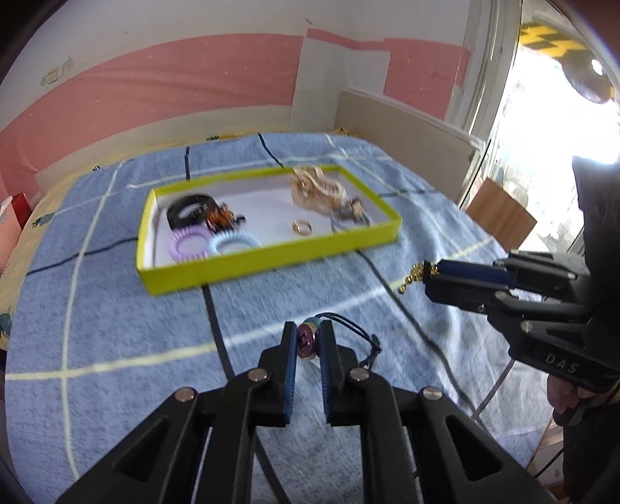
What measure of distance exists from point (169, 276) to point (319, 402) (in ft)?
0.50

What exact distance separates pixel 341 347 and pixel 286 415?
39mm

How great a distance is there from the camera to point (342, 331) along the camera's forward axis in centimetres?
18.8

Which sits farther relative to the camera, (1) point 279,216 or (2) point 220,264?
(1) point 279,216

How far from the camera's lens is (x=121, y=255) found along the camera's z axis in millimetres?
206

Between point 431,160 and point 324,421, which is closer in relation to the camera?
point 324,421

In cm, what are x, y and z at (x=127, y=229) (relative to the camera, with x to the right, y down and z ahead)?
(-22.7, -4.7, 23.6)

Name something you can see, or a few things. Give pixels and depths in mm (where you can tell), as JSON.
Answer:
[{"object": "gold ring", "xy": [302, 227]}, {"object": "round bead pendant", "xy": [308, 341], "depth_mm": 119}, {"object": "beige headboard", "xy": [407, 131], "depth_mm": 873}, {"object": "yellow-green tray", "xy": [270, 257], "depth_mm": 208}]

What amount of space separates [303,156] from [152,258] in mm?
345

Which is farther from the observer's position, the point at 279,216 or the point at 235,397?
the point at 279,216

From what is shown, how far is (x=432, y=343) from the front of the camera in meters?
0.18

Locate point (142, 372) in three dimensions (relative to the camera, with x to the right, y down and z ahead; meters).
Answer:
(-0.123, 0.079, 0.134)

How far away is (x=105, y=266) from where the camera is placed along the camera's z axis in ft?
0.63

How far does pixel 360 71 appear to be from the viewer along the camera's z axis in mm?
1035

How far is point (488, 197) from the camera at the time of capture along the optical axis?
72.9 centimetres

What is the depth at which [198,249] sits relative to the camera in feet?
0.74

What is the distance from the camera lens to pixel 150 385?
0.423 ft

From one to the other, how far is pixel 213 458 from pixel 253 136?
537 millimetres
